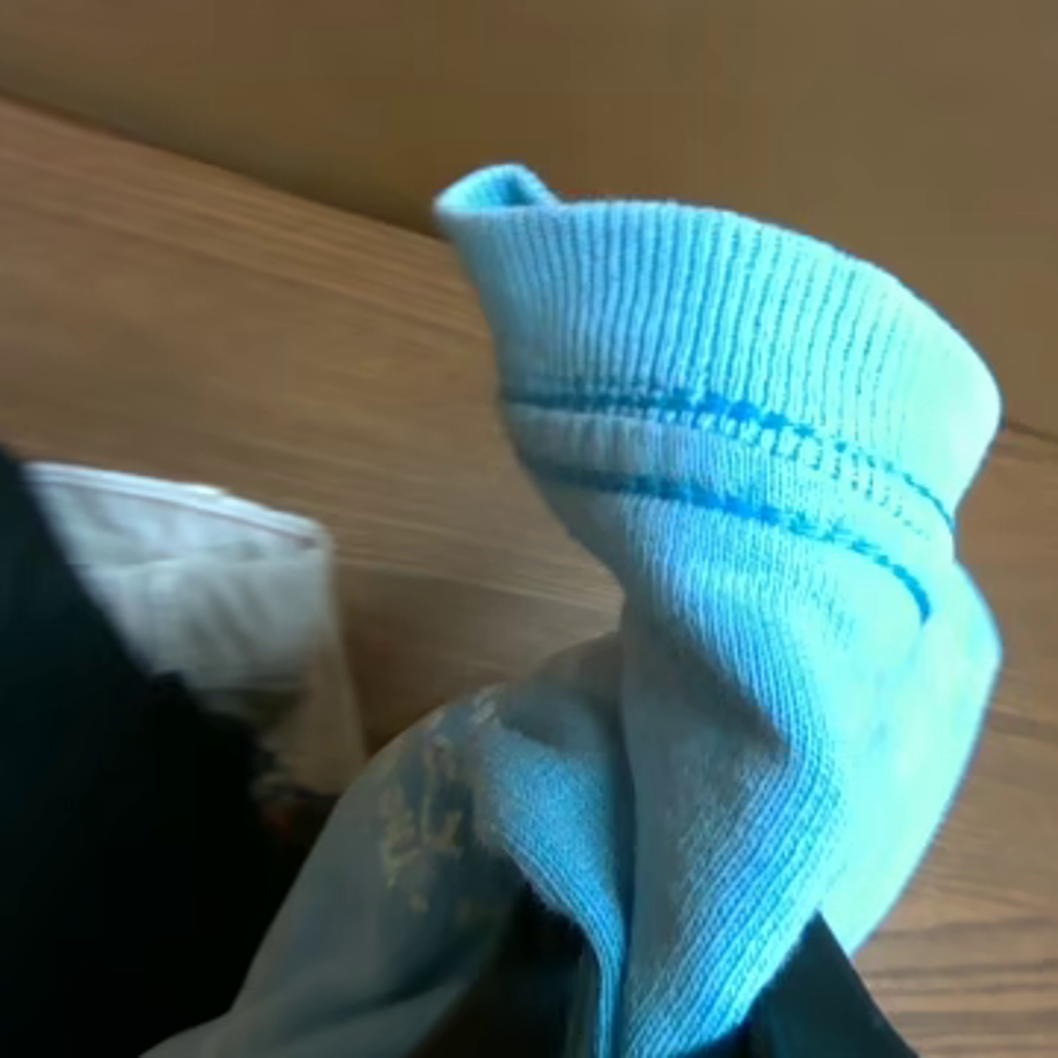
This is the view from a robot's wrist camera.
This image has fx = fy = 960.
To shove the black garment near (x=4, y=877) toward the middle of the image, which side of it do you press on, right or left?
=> Left
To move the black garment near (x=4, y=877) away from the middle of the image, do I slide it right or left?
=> Left
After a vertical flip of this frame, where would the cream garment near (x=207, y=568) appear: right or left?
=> Left
